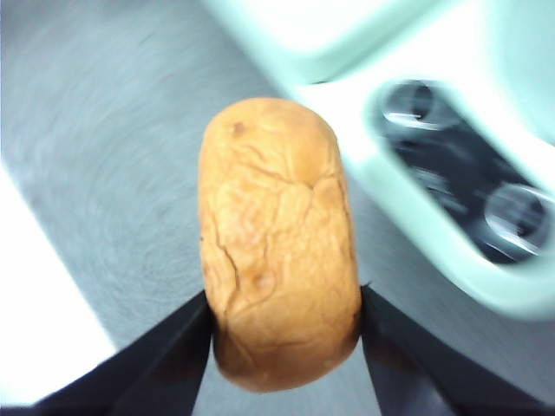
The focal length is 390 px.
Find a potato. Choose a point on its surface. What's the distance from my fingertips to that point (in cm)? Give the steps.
Where the fingertips would meet: at (287, 300), depth ≈ 12.3 cm
Potato: at (277, 243), depth ≈ 9.9 cm
Forward = object depth - fingertip depth = 9.9 - 12.3 = -2.4 cm
Right of the fingertips ≈ -0.3 cm
Down from the fingertips ≈ -2.0 cm
Distance = √(forward² + right² + down²) = √((-2.4)² + (-0.3)² + (-2.0)²) = 3.1 cm
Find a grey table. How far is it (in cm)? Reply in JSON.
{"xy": [105, 156], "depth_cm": 31.6}
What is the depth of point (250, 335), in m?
0.098
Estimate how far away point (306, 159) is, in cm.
10.4
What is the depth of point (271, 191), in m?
0.100
